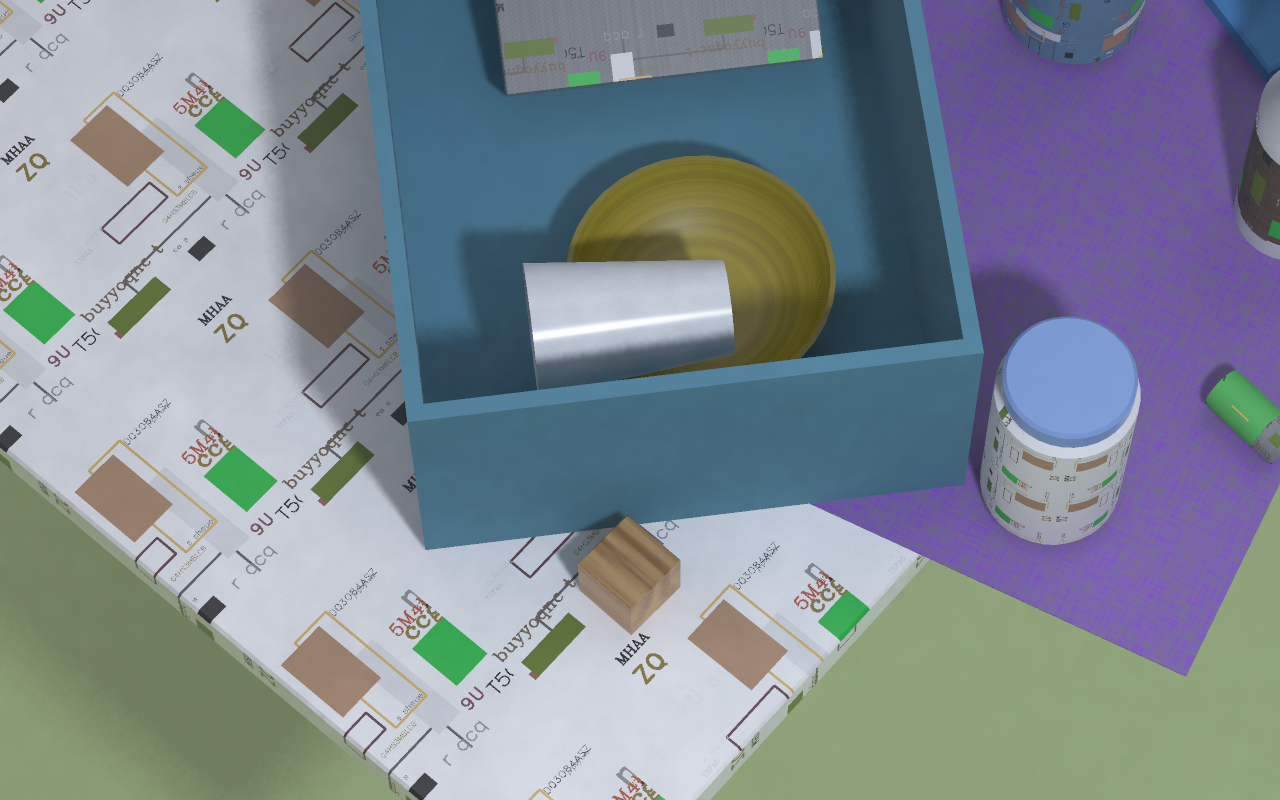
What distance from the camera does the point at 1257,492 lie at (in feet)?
7.740

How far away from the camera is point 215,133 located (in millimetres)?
2460

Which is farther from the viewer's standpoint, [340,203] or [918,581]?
[918,581]

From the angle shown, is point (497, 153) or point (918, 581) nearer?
point (497, 153)

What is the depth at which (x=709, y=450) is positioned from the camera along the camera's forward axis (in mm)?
2276

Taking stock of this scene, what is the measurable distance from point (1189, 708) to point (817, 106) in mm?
902

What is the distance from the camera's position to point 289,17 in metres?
2.492

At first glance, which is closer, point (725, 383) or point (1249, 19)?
point (725, 383)

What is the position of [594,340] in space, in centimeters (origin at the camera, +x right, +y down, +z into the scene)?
(-2.4, -3.2, 228.8)

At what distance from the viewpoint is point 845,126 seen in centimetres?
245.4

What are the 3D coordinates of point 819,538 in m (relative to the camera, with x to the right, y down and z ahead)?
(0.099, 0.076, 2.351)

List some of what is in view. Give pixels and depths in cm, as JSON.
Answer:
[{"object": "cup", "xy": [625, 318], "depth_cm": 228.9}]

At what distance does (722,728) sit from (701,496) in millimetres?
128

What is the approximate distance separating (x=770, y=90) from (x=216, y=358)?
0.356 meters

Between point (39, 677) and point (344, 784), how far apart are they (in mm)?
248

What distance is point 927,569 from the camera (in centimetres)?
325.5

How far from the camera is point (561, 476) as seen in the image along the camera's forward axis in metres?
2.282

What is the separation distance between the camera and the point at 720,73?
2470 mm
